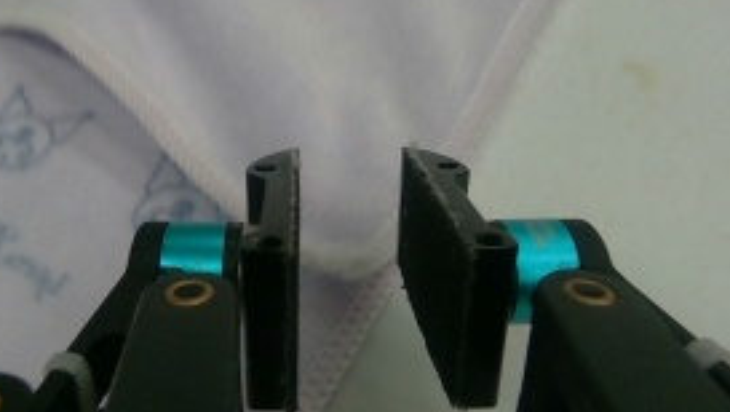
Need the closer of the spot at (554, 391) and the spot at (260, 38) to the camera.
Of the spot at (554, 391) and the spot at (260, 38), the lower depth value goes to the spot at (554, 391).
Between the spot at (565, 156) and the spot at (365, 236), which is at greater depth?
Of the pair the spot at (565, 156) and the spot at (365, 236), the one farther out is the spot at (565, 156).
How far into the scene is the spot at (271, 309), counting from the camera (inches)?
The camera depth at the spot at (271, 309) is 2.9 inches.
What distance is the spot at (340, 92) from the camera at (inches)?
The spot at (340, 92) is at a depth of 5.2 inches.
